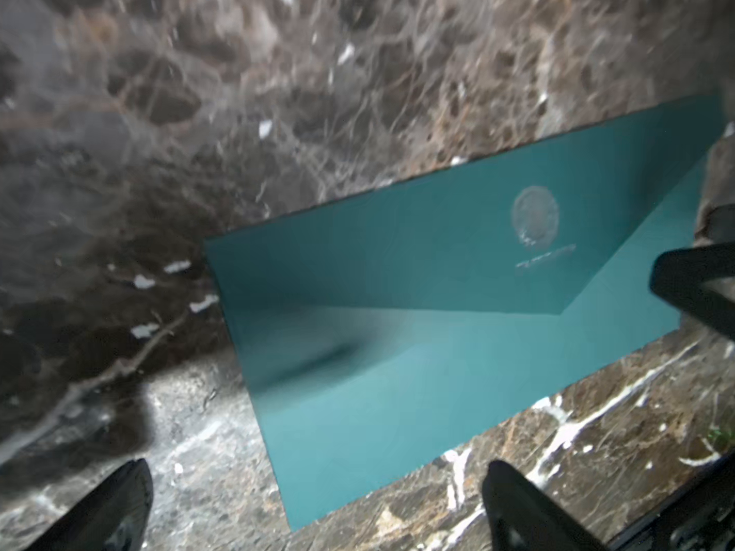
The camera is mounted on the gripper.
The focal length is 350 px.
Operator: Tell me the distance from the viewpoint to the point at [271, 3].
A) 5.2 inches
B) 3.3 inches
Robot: B) 3.3 inches
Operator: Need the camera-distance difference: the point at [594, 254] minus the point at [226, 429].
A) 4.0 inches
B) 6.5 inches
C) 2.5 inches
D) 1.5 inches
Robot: C) 2.5 inches
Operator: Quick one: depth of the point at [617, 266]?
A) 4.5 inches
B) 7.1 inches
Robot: B) 7.1 inches
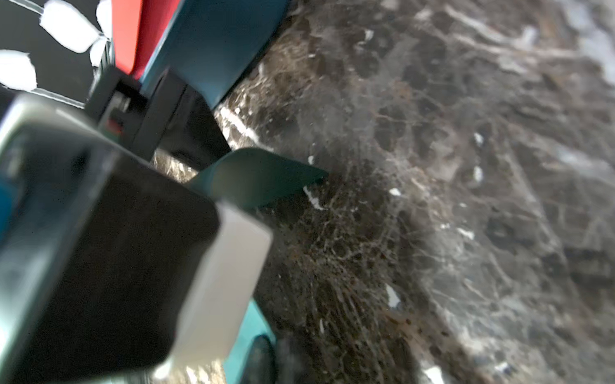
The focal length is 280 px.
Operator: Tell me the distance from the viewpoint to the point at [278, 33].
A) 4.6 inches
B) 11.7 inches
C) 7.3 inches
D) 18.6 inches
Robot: C) 7.3 inches
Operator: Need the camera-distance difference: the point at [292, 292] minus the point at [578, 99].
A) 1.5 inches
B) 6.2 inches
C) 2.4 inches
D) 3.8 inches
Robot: C) 2.4 inches
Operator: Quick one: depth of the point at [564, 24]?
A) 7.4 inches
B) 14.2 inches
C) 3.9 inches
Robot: C) 3.9 inches
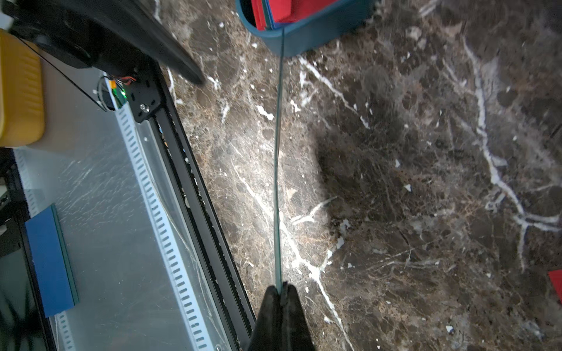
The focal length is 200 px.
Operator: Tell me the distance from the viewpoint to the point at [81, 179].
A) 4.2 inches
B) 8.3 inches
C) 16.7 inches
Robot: C) 16.7 inches
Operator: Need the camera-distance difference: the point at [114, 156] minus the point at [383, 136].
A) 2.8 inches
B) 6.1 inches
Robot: B) 6.1 inches
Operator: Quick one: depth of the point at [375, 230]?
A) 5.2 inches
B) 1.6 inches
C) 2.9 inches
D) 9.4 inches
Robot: D) 9.4 inches
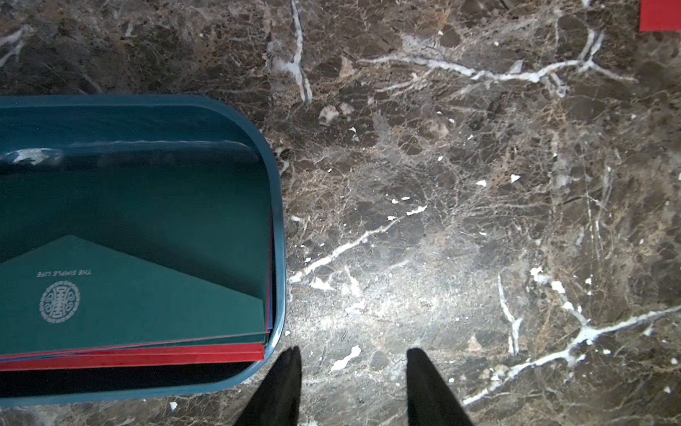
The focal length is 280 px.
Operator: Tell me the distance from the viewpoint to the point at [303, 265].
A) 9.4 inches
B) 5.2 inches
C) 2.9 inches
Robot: A) 9.4 inches
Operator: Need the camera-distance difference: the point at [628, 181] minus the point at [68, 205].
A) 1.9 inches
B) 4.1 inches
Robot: A) 1.9 inches
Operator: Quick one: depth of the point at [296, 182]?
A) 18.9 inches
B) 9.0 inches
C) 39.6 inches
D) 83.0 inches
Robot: B) 9.0 inches
